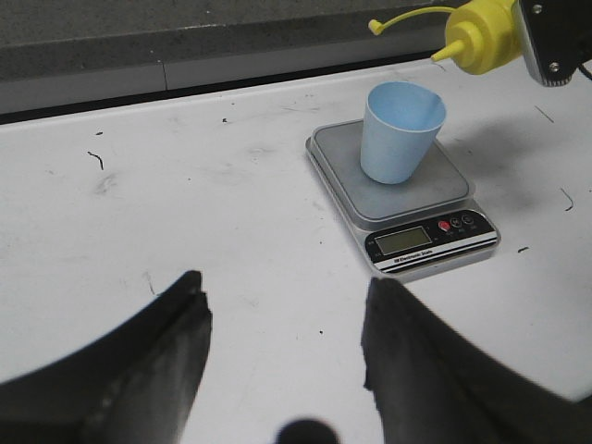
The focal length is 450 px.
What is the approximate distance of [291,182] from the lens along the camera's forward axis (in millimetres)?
512

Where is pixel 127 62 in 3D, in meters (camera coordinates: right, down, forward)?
(-0.197, -0.162, 0.532)

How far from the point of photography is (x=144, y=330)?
0.09 metres

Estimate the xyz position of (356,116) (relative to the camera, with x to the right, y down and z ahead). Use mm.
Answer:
(80, -114, 605)

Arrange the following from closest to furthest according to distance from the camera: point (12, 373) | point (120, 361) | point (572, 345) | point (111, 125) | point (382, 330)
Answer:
1. point (120, 361)
2. point (382, 330)
3. point (12, 373)
4. point (572, 345)
5. point (111, 125)

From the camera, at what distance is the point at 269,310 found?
0.41 m

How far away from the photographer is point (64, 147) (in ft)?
1.69

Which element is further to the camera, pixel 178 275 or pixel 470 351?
pixel 178 275

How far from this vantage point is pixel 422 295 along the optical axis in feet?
1.41

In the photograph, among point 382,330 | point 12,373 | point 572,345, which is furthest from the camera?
point 572,345

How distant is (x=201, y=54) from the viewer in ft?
1.83

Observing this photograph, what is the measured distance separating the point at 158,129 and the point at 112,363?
51.0cm

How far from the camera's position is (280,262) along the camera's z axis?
0.44 m

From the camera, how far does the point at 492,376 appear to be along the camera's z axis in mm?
74

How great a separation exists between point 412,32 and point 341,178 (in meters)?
0.32

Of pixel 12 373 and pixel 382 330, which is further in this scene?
pixel 12 373

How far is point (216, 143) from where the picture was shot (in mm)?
543

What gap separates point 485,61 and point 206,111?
13.24 inches

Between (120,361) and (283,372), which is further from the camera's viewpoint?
(283,372)

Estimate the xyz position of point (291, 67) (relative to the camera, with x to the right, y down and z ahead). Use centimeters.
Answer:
(-0.7, -18.7, 63.8)

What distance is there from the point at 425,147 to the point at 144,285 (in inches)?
11.37

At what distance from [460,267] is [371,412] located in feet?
0.57

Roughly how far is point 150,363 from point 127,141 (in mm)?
494
